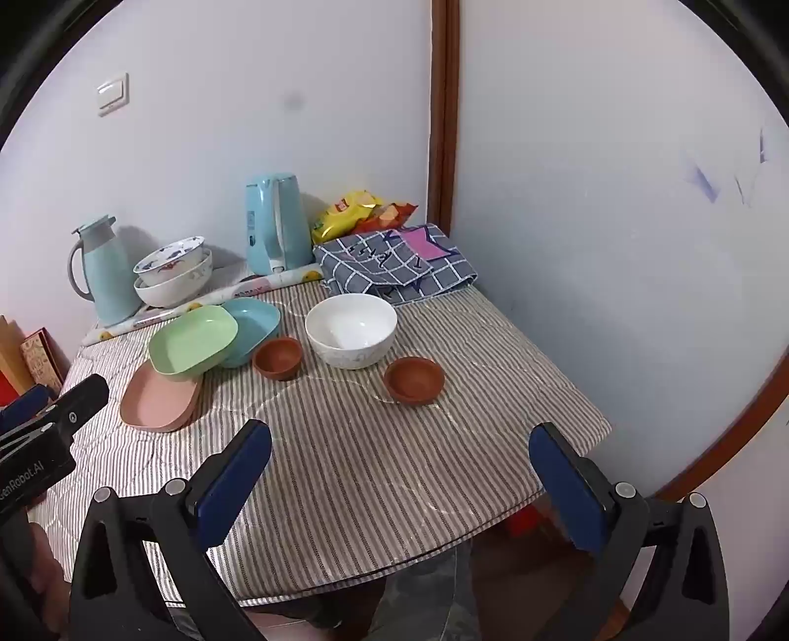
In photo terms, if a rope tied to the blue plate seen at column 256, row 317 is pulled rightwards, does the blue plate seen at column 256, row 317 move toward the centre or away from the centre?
Toward the centre
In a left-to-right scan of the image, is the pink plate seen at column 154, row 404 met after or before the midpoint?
Before
